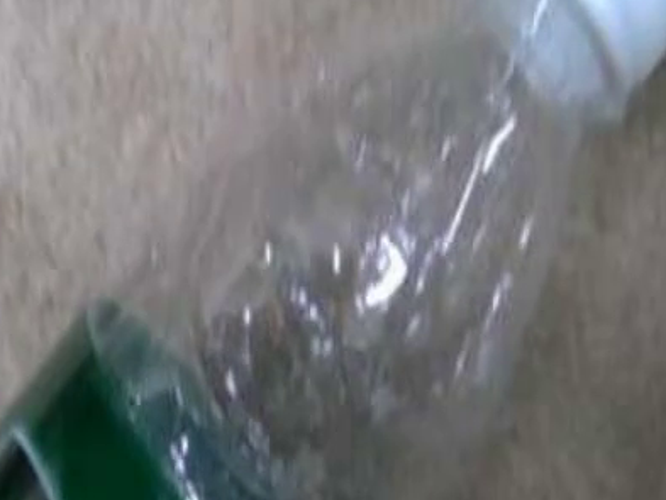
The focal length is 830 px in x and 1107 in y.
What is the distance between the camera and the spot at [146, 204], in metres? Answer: 0.181
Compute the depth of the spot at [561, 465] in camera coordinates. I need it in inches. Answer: 6.2
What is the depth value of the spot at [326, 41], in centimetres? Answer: 17.4
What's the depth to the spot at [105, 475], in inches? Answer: 4.6
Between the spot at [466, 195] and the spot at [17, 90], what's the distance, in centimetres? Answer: 11.1
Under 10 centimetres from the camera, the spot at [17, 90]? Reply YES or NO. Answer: NO.
